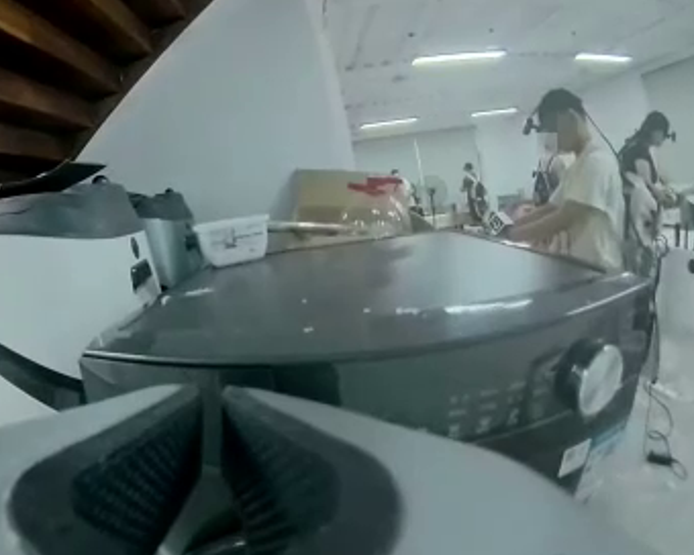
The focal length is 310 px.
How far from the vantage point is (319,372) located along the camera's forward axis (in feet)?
0.775

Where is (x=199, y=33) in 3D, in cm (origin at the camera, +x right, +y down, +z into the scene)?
(-69.3, -133.6, 122.6)

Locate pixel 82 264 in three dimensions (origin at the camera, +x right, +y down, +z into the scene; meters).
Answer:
(-0.436, -0.012, 0.388)

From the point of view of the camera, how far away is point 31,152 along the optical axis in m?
0.882

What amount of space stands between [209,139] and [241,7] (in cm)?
81.3

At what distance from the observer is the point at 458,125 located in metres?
5.282

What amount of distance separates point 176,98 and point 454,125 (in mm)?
5121

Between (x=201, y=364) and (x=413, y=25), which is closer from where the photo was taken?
(x=201, y=364)

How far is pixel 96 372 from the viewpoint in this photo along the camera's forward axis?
22.9 centimetres

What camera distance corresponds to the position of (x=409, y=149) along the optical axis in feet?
17.063

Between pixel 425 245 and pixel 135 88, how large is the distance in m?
1.662

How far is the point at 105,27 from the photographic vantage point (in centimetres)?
77.2

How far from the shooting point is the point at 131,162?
1290 millimetres

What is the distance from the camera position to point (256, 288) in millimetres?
435

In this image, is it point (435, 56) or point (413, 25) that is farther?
point (435, 56)

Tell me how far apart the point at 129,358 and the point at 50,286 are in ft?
0.980

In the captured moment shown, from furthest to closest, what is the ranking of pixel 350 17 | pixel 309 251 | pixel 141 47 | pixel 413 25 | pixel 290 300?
pixel 413 25 > pixel 350 17 > pixel 141 47 > pixel 309 251 > pixel 290 300

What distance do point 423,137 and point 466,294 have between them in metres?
5.523

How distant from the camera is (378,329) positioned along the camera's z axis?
0.277m

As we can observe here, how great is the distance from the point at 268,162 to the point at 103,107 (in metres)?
1.001

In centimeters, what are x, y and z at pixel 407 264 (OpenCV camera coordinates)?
(9.1, -1.9, 48.8)

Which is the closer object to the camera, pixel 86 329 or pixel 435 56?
pixel 86 329

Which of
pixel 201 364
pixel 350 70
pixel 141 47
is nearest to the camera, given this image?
pixel 201 364
